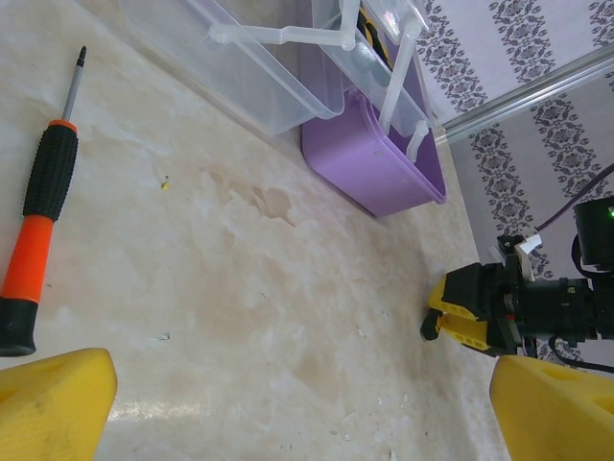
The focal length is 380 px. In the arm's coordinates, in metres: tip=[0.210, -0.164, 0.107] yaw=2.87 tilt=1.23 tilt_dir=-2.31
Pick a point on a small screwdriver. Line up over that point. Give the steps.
Small screwdriver: pixel (56, 154)
Where the gripper would land: (107, 400)
Error right in the image ≈ -0.052 m
Error up in the image ≈ 0.085 m
Image right, in the arm's axes = (cos(yaw), sin(yaw)) = (cos(2.87), sin(2.87)) = (-0.963, 0.268)
Image up, in the arm's axes = (-sin(yaw), cos(yaw)) = (-0.268, -0.963)
Move = error right × image right + error up × image up = -0.052 × (-0.963, 0.268) + 0.085 × (-0.268, -0.963) = (0.027, -0.096) m
Target = tip + move = (0.210, -0.164) + (0.027, -0.096) = (0.237, -0.260) m
Distance to move = √(0.027² + (-0.096)²) = 0.100 m
Already lined up (within 0.02 m)? 0.100 ≥ 0.02, so no
